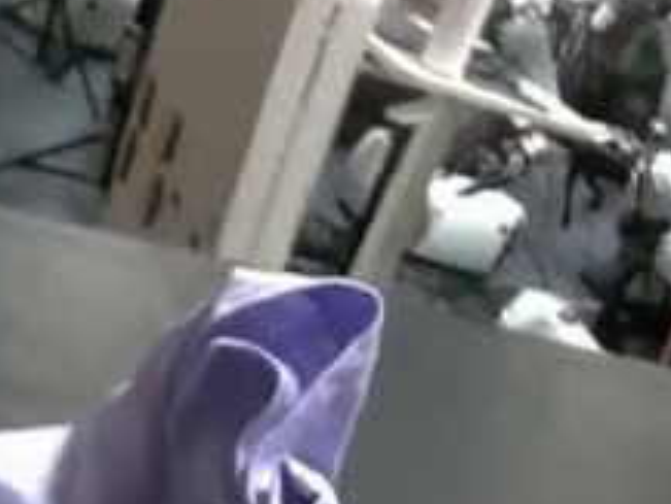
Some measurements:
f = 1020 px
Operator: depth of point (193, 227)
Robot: About 157 centimetres
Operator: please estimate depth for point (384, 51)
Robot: About 156 centimetres
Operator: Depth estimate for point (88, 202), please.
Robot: About 265 centimetres
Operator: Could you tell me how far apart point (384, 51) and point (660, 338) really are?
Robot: About 118 centimetres
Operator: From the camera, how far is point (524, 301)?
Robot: About 253 centimetres
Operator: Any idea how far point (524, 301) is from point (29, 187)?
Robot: About 129 centimetres
